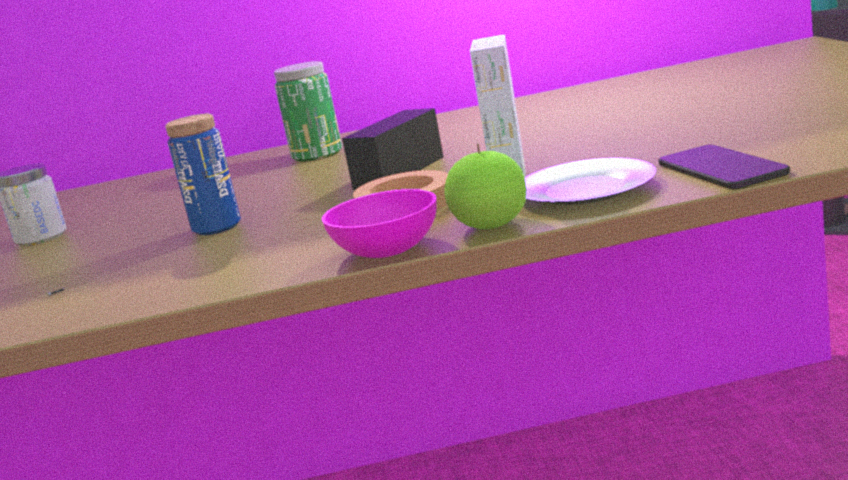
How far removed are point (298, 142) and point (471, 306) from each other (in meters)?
0.503

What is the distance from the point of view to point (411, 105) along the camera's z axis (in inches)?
65.56

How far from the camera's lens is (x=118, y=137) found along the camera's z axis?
5.317 feet

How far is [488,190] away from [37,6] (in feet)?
3.120

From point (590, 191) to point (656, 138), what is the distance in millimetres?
223

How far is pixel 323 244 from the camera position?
1.056m

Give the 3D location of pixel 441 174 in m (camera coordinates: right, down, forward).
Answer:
(0.021, -0.077, 1.153)

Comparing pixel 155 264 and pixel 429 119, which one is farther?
pixel 429 119

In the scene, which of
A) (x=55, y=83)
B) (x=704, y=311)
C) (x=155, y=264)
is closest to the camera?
(x=155, y=264)

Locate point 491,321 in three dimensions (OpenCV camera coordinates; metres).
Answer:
(0.124, 0.150, 1.798)

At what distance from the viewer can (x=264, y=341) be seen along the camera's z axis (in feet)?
5.759

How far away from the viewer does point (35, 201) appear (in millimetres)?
1271

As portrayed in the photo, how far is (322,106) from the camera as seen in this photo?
1.448 metres

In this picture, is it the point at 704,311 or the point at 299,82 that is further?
the point at 704,311

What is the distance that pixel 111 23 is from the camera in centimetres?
156.8

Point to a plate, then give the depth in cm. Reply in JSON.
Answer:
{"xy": [587, 180], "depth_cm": 109.0}

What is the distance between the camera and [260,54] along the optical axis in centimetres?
161.0

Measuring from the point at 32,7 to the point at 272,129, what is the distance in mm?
419
